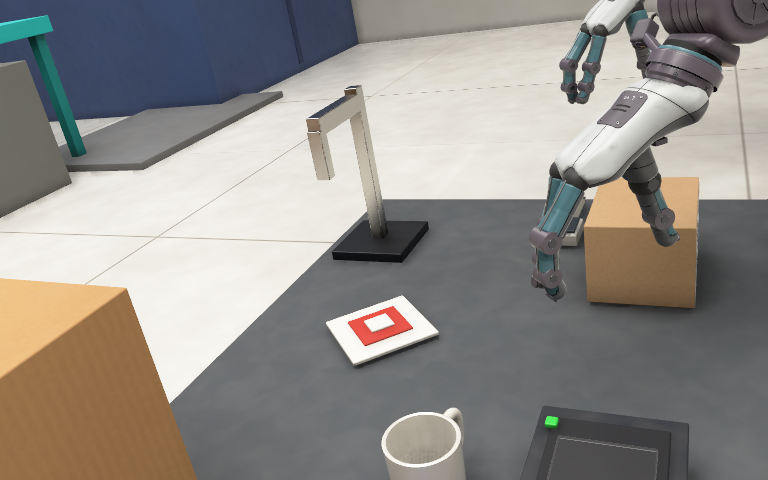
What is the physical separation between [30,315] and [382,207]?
0.752m

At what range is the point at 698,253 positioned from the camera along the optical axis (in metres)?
1.050

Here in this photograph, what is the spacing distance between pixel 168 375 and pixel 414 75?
1.981m

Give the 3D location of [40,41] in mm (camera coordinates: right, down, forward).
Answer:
(-1096, -633, 2163)

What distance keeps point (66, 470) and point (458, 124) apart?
1600 millimetres

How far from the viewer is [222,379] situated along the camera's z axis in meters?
0.955

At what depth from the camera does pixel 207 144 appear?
226.6cm

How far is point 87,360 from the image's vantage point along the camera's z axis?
0.549 m

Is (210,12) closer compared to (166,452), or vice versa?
(166,452)

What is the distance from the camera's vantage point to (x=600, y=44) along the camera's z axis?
1.078 meters

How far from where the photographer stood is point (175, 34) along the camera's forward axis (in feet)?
8.798

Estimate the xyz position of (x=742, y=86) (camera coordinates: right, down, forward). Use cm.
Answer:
(97.4, -41.7, 184.2)

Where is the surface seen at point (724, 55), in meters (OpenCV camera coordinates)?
(0.290, -0.157, 0.577)

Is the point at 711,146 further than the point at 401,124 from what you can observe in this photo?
No

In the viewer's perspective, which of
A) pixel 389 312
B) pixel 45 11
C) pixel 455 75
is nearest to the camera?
pixel 389 312

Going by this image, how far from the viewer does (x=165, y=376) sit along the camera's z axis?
1006 mm

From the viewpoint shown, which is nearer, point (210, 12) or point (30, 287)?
point (30, 287)

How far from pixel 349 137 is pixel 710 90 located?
151.8 cm

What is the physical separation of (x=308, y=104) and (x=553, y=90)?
3.044 ft

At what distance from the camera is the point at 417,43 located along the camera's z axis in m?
3.468

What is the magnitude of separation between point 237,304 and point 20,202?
44.30 inches

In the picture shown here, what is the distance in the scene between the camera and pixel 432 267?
3.800 ft

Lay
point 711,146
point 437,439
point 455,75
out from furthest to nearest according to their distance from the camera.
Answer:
1. point 455,75
2. point 711,146
3. point 437,439
